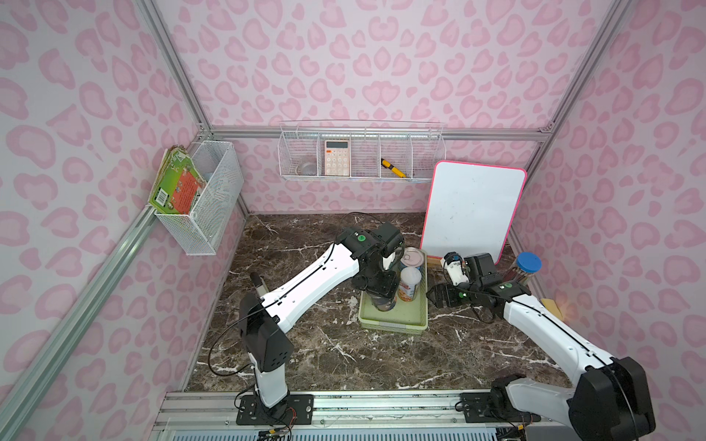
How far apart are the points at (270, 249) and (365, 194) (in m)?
0.463
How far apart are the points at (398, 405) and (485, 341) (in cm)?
33.5
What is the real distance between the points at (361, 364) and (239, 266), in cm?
58.8
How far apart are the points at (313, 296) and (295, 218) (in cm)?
79.0
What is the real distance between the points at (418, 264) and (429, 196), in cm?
23.1
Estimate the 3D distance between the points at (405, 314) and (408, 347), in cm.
11.0
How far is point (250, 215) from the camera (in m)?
1.242
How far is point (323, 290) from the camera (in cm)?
50.3
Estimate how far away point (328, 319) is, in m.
0.920
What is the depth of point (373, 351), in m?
0.851
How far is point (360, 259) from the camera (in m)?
0.521
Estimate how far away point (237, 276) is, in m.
1.026
